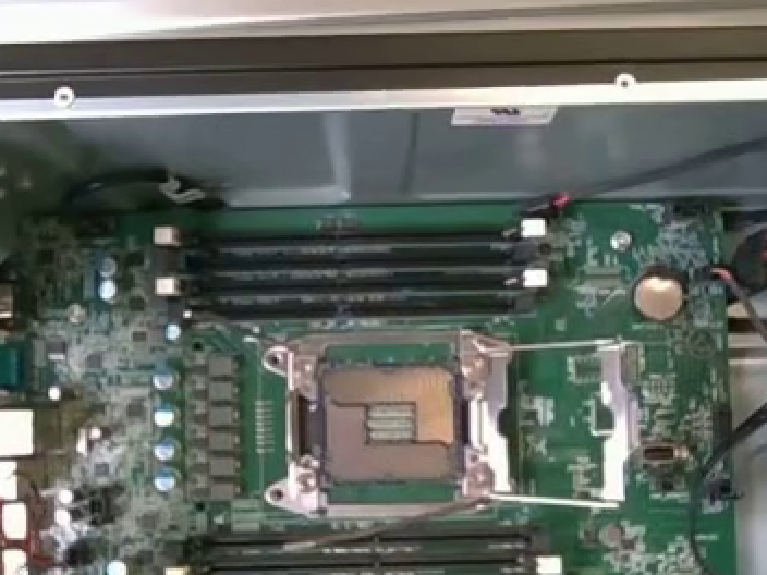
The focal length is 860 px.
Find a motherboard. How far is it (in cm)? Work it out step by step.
Position in the image: (349, 443)
Endpoints: (30, 527), (696, 463)
Span in the image = √((696 - 30)² + (527 - 463)²) = 669 px
Actual span ≈ 27.7 cm
Depth = focal length × actual span / span in the image = 860 × 27.7 / 669 = 35.6 cm
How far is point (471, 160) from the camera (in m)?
0.30
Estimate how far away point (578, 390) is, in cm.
35.8
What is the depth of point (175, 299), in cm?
34.4
